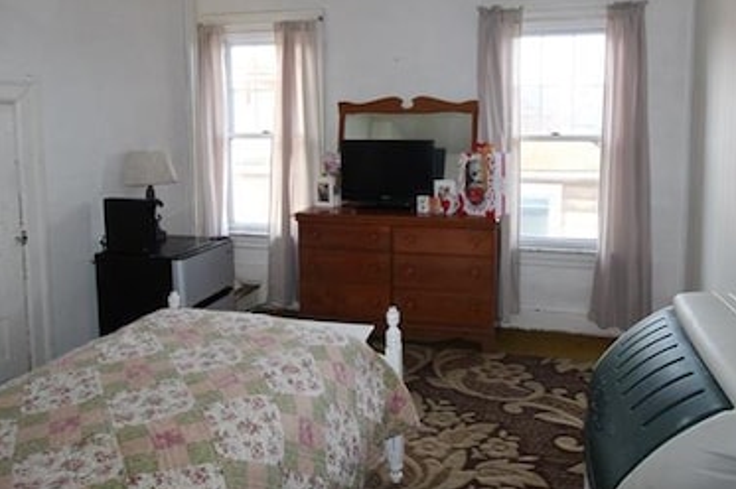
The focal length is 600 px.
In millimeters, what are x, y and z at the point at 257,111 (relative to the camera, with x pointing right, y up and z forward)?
(-874, 1080, 4771)

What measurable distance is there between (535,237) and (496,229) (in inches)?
27.6

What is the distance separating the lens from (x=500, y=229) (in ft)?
13.3

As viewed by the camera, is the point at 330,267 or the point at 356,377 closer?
the point at 356,377

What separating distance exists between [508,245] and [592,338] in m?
0.87

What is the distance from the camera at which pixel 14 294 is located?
10.3 feet

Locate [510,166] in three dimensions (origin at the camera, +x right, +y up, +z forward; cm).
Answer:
(102, 56, 415)

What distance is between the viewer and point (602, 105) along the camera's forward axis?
12.9 feet

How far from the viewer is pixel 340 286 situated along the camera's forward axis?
13.6ft

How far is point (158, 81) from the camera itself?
3.88 meters

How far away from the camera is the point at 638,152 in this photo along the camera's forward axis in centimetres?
385

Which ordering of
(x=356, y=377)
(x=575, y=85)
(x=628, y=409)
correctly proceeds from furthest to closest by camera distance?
(x=575, y=85) → (x=356, y=377) → (x=628, y=409)

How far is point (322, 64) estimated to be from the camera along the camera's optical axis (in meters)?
4.49

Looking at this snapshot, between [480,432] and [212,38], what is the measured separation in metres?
3.53

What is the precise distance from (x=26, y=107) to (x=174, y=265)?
1067 millimetres

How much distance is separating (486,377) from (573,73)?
214 cm

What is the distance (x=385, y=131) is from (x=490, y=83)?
2.77 ft

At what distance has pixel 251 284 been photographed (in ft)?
16.0

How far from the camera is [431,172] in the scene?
13.7ft

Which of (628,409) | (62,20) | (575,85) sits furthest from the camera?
(575,85)

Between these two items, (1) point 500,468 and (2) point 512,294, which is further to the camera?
(2) point 512,294

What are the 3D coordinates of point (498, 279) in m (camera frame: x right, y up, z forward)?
(0.92, -0.23, 4.18)

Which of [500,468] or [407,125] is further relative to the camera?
[407,125]
